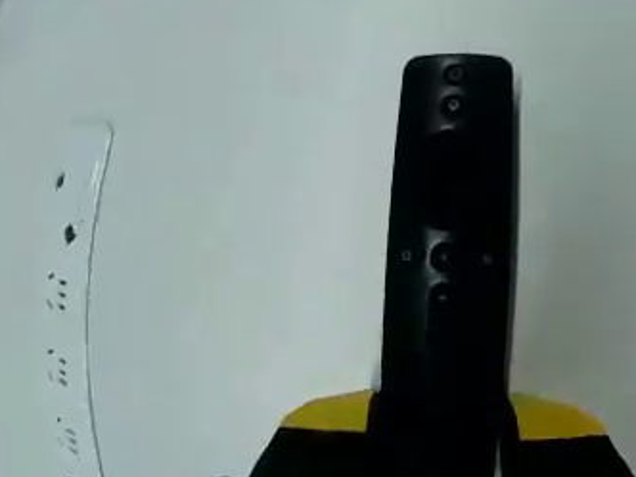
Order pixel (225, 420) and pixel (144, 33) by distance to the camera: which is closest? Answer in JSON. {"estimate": "pixel (225, 420)"}
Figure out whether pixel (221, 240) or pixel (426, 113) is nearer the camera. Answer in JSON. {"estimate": "pixel (426, 113)"}
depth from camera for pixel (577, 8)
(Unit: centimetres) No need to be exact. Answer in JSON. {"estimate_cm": 12}
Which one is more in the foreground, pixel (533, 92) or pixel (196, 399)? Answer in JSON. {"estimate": "pixel (533, 92)"}
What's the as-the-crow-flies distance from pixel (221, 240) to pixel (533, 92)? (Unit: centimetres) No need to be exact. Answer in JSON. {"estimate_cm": 13}
